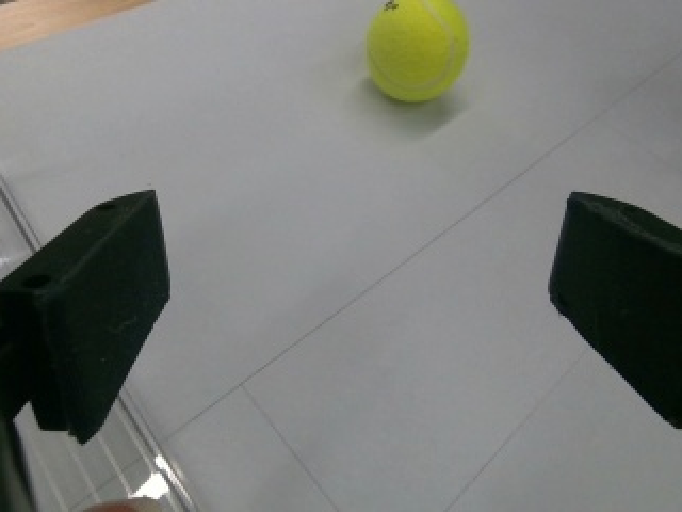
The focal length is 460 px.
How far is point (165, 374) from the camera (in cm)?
20.0
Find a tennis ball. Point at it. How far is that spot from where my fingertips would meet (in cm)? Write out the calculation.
Where the fingertips would meet: at (350, 236), depth ≈ 10.8 cm
Tennis ball: at (418, 26), depth ≈ 27.1 cm
Forward = object depth - fingertip depth = 27.1 - 10.8 = 16.3 cm
Right of the fingertips ≈ 4.7 cm
Down from the fingertips ≈ -13.0 cm
Straight-line distance = sqrt(forward^2 + right^2 + down^2) = sqrt(16.3^2 + 4.7^2 + (-13.0)^2) = 21.4 cm
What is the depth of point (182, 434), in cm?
18.7
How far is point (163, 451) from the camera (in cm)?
18.3
